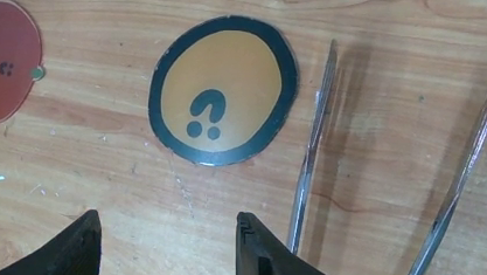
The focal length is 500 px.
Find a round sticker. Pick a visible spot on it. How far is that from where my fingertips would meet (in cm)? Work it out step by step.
Where the fingertips would meet: pixel (170, 224), depth ≈ 14.9 cm
Round sticker: pixel (224, 82), depth ≈ 29.0 cm
Forward = object depth - fingertip depth = 29.0 - 14.9 = 14.1 cm
Right of the fingertips ≈ 2.6 cm
Down from the fingertips ≈ -6.3 cm
Straight-line distance = sqrt(forward^2 + right^2 + down^2) = sqrt(14.1^2 + 2.6^2 + (-6.3)^2) = 15.7 cm
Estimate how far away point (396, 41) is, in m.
0.257
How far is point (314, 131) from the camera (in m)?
0.272
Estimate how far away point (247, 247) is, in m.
0.118
